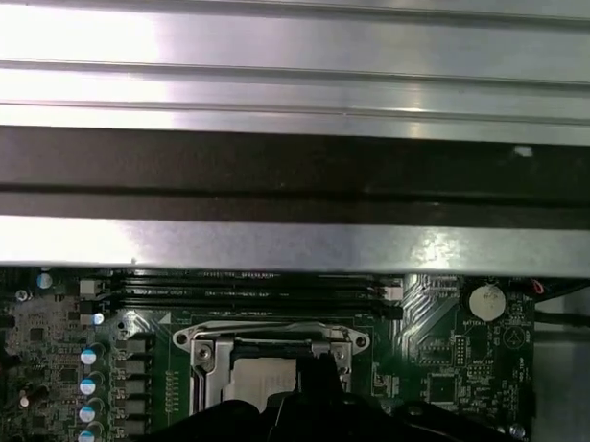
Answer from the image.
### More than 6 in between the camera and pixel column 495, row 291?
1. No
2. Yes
2. Yes

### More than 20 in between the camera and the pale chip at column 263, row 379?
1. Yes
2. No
2. No

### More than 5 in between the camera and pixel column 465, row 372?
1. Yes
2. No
1. Yes

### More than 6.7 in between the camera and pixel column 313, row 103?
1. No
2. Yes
2. Yes

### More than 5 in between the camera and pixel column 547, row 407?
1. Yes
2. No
1. Yes

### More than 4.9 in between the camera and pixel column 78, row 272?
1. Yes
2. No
1. Yes

